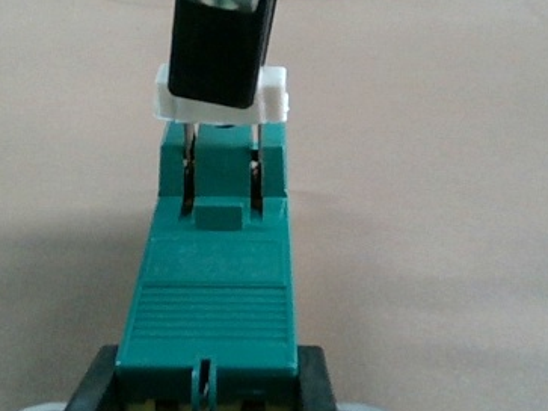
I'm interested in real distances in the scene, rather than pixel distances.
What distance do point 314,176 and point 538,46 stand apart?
0.776 feet

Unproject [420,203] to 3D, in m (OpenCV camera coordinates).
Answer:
(0.060, -0.001, 0.244)

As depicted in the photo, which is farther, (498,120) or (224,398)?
(498,120)

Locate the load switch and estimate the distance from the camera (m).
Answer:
(209, 299), 0.153 m

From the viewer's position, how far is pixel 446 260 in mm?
214

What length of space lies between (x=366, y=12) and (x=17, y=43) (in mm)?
264

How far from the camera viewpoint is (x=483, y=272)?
20.9 centimetres

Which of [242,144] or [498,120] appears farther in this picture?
[498,120]

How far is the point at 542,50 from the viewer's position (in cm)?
39.4

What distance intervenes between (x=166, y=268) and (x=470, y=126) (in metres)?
0.200

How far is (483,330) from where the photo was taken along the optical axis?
0.186m

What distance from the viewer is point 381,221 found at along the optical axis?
233 millimetres

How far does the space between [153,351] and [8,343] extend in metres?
0.067

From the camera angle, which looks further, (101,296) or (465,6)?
(465,6)

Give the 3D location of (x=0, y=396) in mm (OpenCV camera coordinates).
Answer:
(-77, 54, 163)

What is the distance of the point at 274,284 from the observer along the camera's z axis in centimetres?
15.8

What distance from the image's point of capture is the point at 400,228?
229 mm

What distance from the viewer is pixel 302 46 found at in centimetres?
39.6
